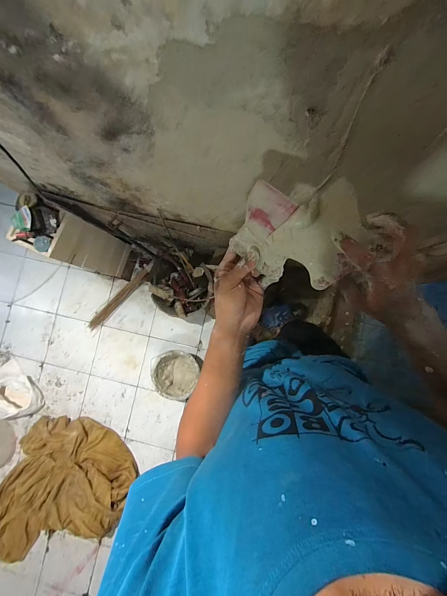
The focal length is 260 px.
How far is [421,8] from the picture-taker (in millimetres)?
246

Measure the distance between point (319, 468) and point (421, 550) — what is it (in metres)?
0.079

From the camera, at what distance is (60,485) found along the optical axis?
4.782 ft

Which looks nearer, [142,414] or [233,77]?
[233,77]

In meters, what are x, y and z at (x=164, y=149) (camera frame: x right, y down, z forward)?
(-0.129, -0.323, 0.565)

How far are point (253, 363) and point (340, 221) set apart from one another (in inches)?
12.96

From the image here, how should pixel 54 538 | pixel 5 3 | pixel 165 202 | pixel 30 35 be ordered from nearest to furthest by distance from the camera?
pixel 5 3, pixel 30 35, pixel 165 202, pixel 54 538

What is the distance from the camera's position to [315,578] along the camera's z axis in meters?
0.167

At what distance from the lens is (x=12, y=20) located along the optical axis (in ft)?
1.120

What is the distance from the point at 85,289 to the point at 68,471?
1.032m

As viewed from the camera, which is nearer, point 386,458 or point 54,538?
point 386,458

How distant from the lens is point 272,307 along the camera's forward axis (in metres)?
1.409

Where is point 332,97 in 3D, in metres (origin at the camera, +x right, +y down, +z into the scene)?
(0.149, -0.273, 0.355)

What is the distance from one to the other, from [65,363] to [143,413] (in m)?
0.560

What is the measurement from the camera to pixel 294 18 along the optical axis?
0.274 meters

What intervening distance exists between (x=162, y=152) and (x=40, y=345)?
1530mm

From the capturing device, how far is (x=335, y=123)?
1.298 feet

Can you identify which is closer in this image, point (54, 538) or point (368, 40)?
point (368, 40)

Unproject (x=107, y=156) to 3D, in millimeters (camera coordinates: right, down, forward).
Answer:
(-285, -346, 639)

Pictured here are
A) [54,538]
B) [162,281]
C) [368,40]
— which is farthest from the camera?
[54,538]

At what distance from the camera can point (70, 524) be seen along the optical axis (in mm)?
1457

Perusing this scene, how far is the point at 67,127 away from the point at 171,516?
70.8 centimetres

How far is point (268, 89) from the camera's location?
0.369 metres
